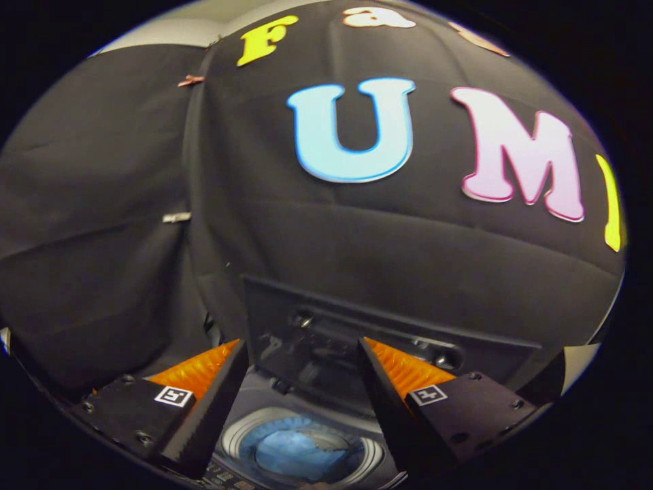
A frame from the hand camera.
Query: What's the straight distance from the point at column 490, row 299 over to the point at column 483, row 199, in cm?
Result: approximately 25.4 cm
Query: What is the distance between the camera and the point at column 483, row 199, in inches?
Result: approximately 14.7 in
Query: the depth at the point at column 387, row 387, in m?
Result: approximately 0.084 m
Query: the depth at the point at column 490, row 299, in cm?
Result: approximately 40.0 cm
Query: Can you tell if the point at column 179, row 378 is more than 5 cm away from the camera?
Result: yes
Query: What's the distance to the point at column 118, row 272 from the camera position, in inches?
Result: approximately 19.7 in
